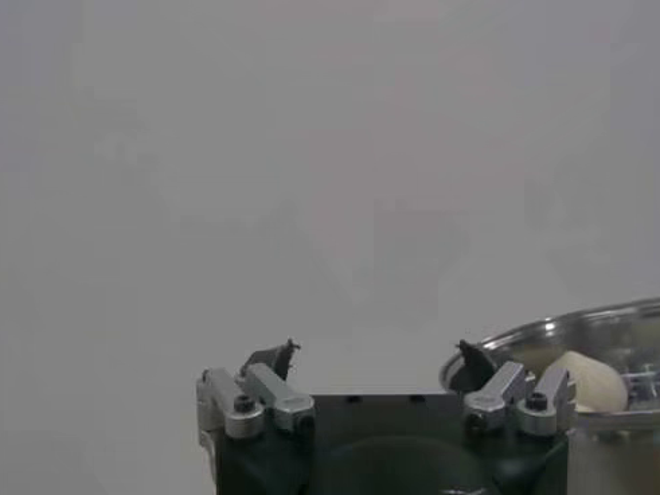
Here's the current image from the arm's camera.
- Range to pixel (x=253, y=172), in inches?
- 24.0 inches
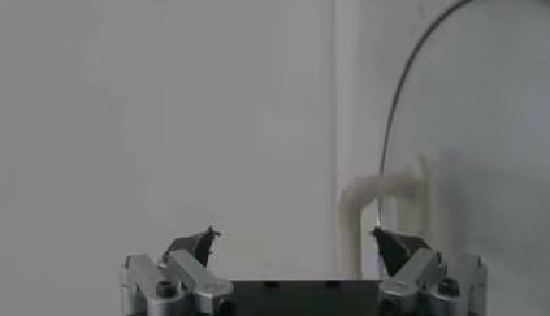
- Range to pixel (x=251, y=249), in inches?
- 22.9 inches
